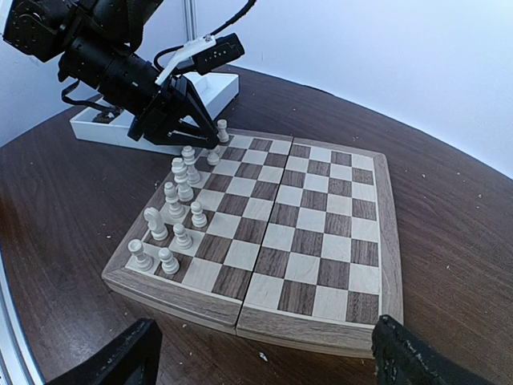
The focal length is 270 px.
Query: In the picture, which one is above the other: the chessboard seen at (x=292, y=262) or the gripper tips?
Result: the chessboard seen at (x=292, y=262)
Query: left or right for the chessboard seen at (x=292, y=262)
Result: right
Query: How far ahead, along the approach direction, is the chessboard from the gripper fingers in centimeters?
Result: 13.7
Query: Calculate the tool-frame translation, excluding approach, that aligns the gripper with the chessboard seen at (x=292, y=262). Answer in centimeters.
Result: right 2.8; down 7.4
